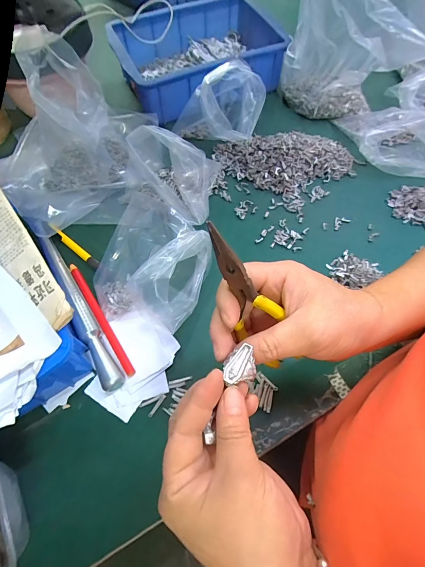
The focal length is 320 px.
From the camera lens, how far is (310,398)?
1.013 ft

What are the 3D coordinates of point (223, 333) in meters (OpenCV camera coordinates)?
(0.008, 0.034, 0.216)

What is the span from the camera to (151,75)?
546 millimetres

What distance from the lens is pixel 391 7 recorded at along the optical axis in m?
0.356

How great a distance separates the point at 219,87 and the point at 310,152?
6.13 inches

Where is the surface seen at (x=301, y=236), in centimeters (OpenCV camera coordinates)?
(11.2, -5.8, 39.6)

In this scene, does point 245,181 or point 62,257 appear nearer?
point 62,257

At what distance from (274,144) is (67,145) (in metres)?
0.277

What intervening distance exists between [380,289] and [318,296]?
0.187ft

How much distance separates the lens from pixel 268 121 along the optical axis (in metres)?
0.536

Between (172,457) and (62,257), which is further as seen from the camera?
(62,257)

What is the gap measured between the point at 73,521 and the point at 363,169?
0.516m

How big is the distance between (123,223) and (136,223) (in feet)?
0.055

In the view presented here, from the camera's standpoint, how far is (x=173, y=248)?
33.6 centimetres

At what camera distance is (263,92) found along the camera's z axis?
0.443 m

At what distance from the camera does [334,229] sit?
40.0 centimetres

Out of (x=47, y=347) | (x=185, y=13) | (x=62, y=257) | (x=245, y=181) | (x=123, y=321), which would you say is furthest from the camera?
(x=185, y=13)

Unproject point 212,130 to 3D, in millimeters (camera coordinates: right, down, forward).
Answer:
(1, -209, 441)

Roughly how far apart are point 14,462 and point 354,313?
1.040 ft

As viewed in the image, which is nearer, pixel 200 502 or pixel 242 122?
pixel 200 502

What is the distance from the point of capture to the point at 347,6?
0.379 m

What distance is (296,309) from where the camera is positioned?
209mm

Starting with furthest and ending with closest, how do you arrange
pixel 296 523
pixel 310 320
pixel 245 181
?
pixel 245 181 → pixel 310 320 → pixel 296 523
